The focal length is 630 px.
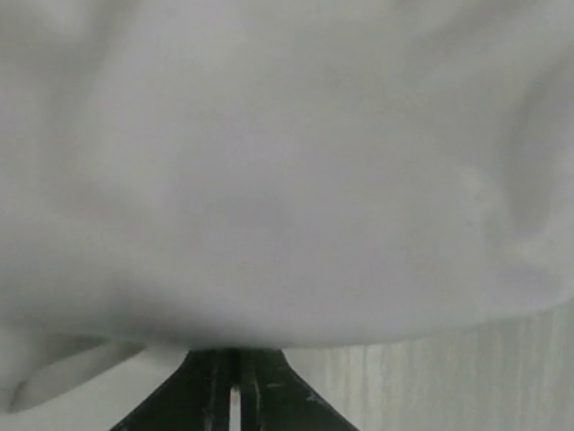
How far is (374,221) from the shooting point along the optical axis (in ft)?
0.443

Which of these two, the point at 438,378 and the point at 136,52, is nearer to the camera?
the point at 136,52

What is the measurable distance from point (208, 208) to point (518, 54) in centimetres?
7.5

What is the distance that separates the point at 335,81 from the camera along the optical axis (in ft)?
0.450

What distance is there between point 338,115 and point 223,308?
0.048 meters

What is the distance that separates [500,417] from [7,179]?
13.6 cm

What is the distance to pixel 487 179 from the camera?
139 millimetres

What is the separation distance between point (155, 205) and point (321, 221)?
0.035m

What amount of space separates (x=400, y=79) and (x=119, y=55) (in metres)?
0.060

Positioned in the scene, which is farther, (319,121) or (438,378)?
(438,378)

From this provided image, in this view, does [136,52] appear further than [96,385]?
No

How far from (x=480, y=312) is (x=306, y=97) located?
0.059 metres

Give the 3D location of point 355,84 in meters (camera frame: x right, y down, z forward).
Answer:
(0.014, -0.028, 0.138)

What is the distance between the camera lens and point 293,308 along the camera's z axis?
5.17 inches

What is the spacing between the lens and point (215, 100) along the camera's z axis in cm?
13.2

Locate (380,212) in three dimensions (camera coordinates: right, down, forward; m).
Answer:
(0.020, 0.000, 0.135)

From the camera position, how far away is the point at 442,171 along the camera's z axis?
138mm

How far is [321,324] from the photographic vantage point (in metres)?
0.132

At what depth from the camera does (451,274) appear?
0.136 meters

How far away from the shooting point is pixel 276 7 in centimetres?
13.3

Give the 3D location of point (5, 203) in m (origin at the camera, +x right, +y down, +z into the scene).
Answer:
(-0.059, -0.002, 0.128)
